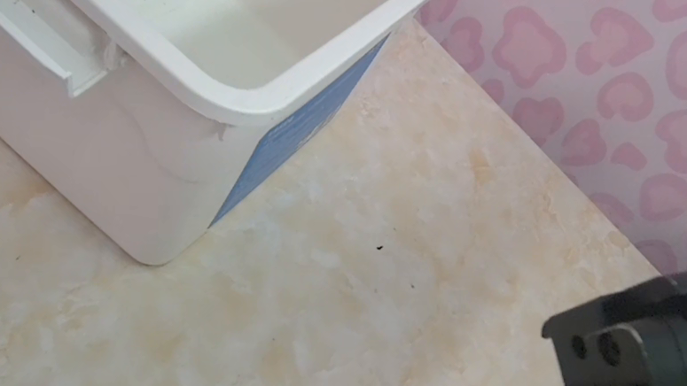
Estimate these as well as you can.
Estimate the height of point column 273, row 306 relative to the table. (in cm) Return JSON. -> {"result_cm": 0.0}
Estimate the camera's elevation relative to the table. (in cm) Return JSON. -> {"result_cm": 34.5}
